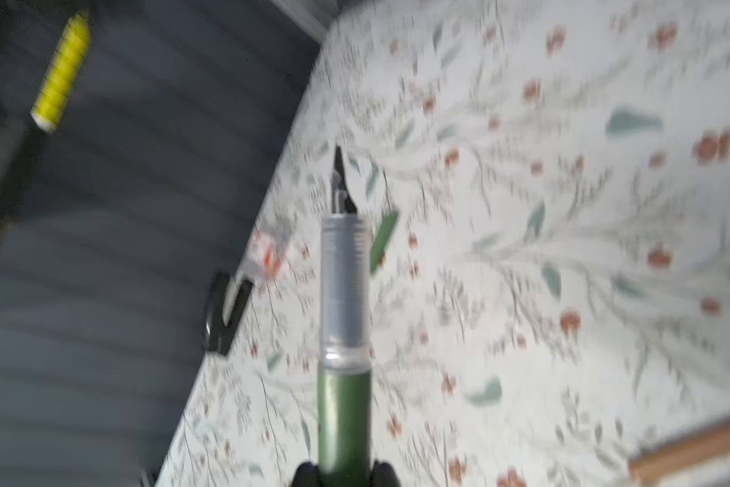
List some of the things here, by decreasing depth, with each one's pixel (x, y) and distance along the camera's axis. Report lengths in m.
1. clear pink plastic object: [267, 246]; 0.542 m
2. green plastic piece: [386, 228]; 0.392 m

